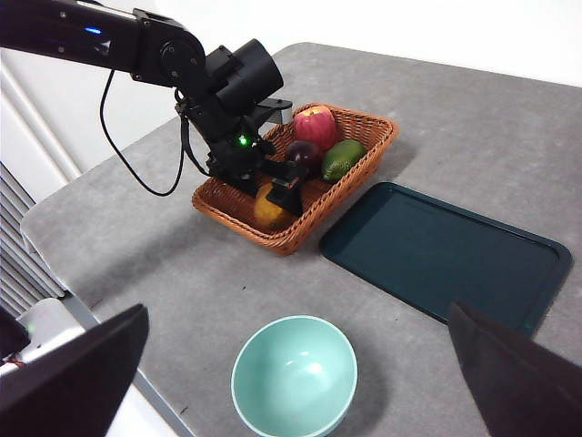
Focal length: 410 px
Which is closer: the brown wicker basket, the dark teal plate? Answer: The dark teal plate.
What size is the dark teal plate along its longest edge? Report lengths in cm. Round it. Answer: 27 cm.
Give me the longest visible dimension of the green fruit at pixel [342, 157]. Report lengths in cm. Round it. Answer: 7 cm.
